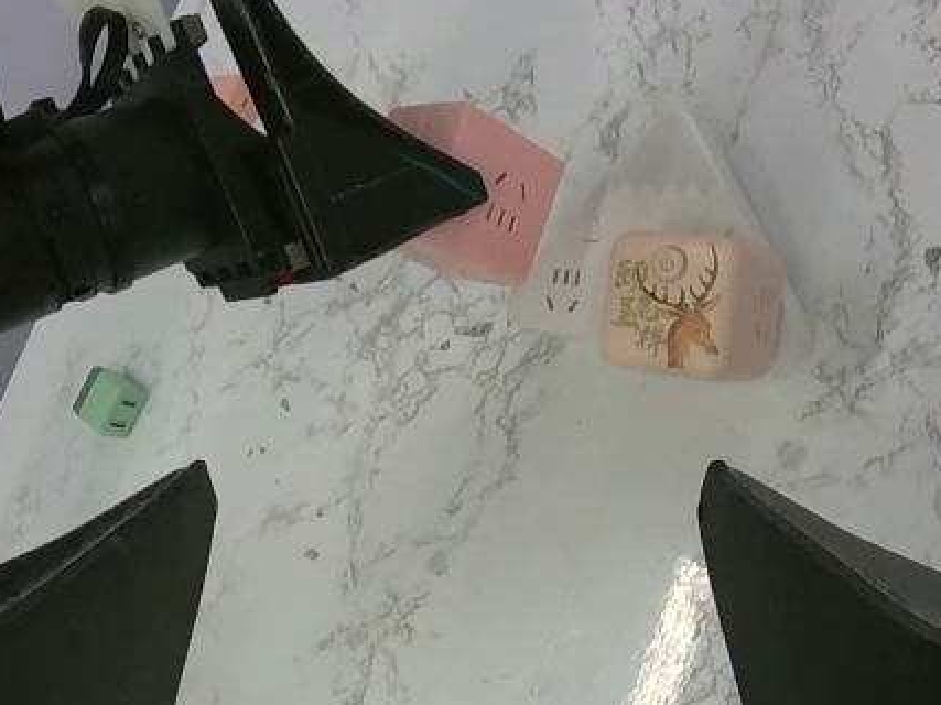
Suppose the gripper grabbed at its current spot and missed the deer-printed block at x=693, y=300; from the camera's view, was the miss to the right or left of the deer-printed block at x=693, y=300?
(A) left
(B) right
Answer:
(A) left
Would a hand coming straight in from the left edge of the frame pass the deer-printed block at x=693, y=300's horizontal position before reaching the pink socket block at x=492, y=243's?
(A) yes
(B) no
Answer:
(B) no
